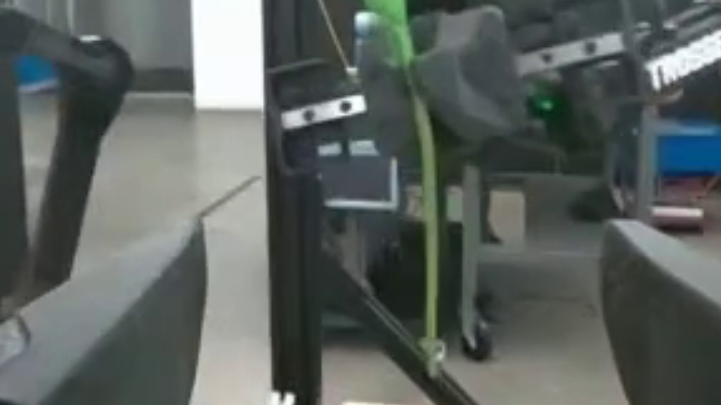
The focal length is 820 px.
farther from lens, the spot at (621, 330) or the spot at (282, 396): spot at (282, 396)
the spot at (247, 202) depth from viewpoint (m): 4.54
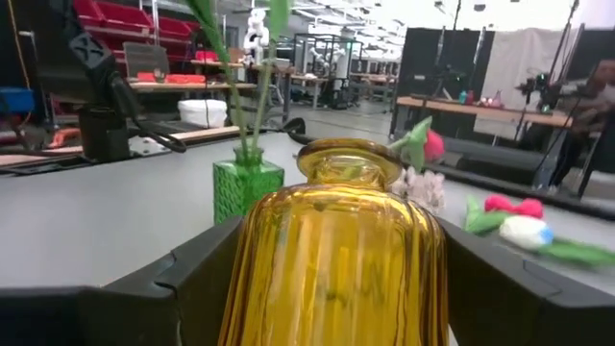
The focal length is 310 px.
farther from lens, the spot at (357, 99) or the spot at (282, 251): spot at (357, 99)
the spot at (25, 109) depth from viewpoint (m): 2.92
